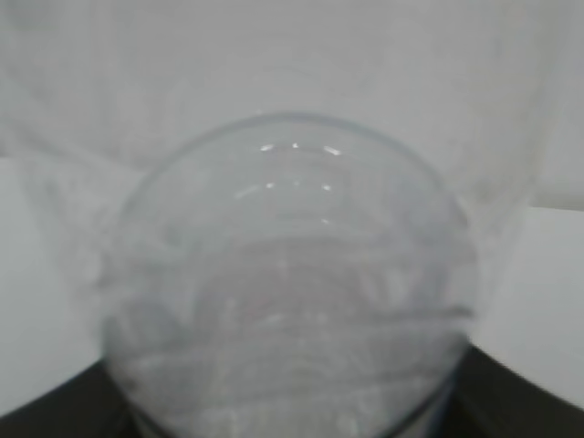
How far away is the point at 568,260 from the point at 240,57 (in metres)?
0.22

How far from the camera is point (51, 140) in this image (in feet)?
1.11

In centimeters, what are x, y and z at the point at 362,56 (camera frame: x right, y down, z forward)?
(3.9, -8.3, 25.4)

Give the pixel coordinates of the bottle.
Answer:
(293, 293)

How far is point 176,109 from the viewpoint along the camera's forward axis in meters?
0.30

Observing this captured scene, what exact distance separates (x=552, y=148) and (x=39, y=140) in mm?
355

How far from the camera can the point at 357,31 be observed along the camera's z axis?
0.805ft

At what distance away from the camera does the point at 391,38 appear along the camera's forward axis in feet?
0.81

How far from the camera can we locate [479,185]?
0.29 metres

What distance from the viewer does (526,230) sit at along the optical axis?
265 mm

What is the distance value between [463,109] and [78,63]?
0.25 meters

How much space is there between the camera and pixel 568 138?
264mm

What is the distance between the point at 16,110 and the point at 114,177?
92mm

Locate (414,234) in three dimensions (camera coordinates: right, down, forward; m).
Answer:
(0.068, 0.018, 0.253)

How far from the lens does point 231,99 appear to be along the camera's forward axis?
0.29 m
